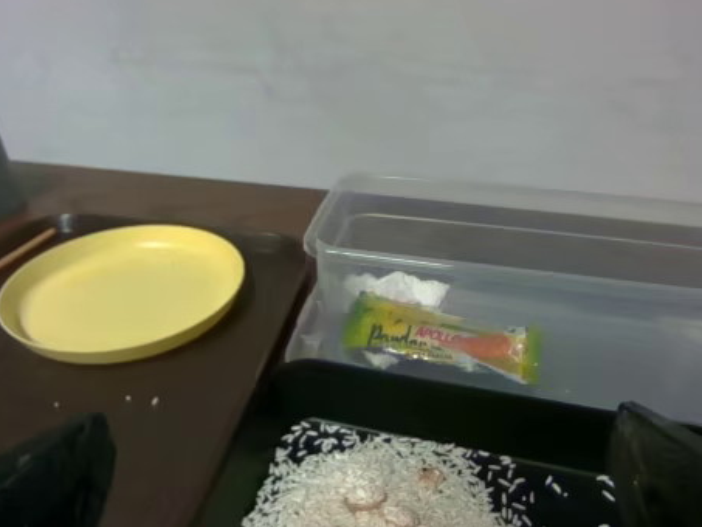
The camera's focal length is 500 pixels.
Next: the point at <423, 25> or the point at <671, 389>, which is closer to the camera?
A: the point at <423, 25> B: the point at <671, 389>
B
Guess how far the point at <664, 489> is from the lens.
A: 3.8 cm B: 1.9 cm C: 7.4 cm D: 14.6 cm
C
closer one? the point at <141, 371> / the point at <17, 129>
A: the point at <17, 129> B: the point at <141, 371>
B
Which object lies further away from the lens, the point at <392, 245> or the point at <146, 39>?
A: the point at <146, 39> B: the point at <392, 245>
A
